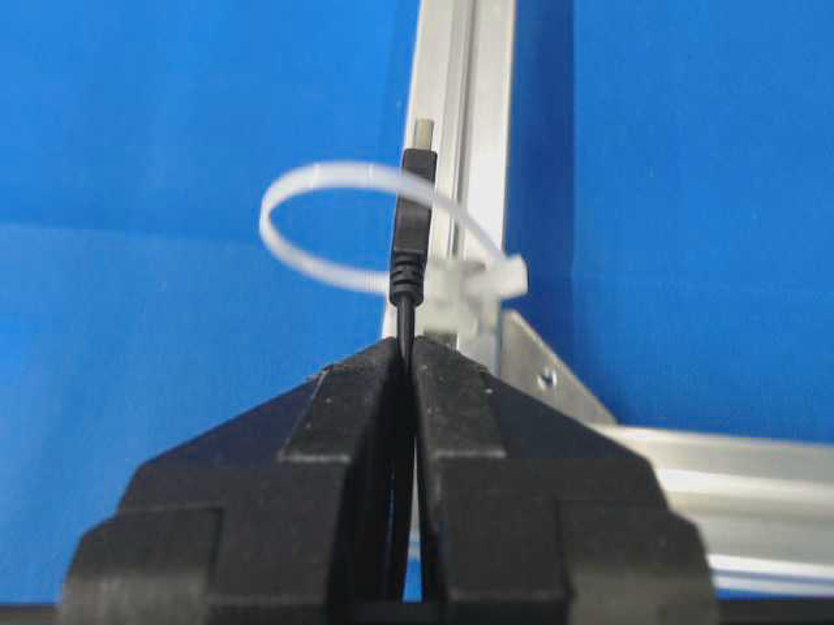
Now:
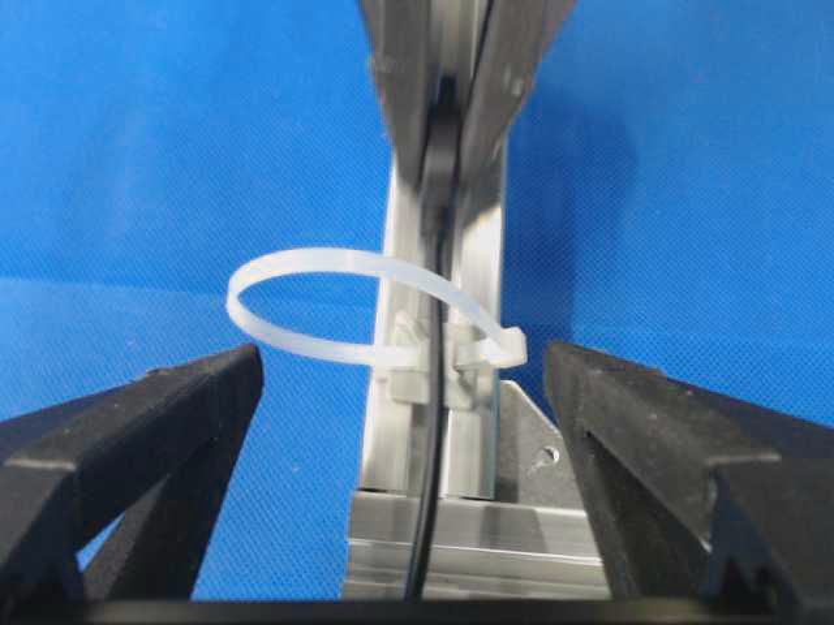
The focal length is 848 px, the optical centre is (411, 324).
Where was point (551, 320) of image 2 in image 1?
[553, 268]
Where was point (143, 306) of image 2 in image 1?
[176, 253]
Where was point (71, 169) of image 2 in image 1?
[108, 132]
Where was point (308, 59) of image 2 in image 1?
[328, 34]
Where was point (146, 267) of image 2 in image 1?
[178, 219]
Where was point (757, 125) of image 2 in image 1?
[747, 94]
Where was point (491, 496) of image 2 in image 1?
hidden
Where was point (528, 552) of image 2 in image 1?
hidden
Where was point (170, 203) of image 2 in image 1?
[200, 162]
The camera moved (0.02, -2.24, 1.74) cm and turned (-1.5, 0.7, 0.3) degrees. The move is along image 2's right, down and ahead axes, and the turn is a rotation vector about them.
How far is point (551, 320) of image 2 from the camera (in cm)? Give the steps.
Match in image 1: (553, 268)
Lens distortion: small
With the camera's turn undone = (553, 268) rotated by (1.5, -0.7, -0.3) degrees = (542, 245)
Disparity in y = 245 - 320 = -75 px
Pixels from centre = 245 - 324 = -79 px
Depth = (focal length · move down - pixels from centre · move ahead) / disparity = (848 · (-2.24) - (-79) · 1.74) / (-75) = (-1899.52 - (-137.46)) / (-75) = -1762.06 / (-75) = 23.5 cm
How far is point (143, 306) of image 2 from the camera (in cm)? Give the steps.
Match in image 1: (176, 253)
Lens distortion: small
With the camera's turn undone = (176, 253) rotated by (1.5, -0.7, -0.3) degrees = (164, 232)
Disparity in y = 232 - 306 = -74 px
Pixels from centre = 232 - 324 = -92 px
Depth = (focal length · move down - pixels from centre · move ahead) / disparity = (848 · (-2.24) - (-92) · 1.74) / (-74) = (-1899.52 - (-160.08)) / (-74) = -1739.44 / (-74) = 23.5 cm
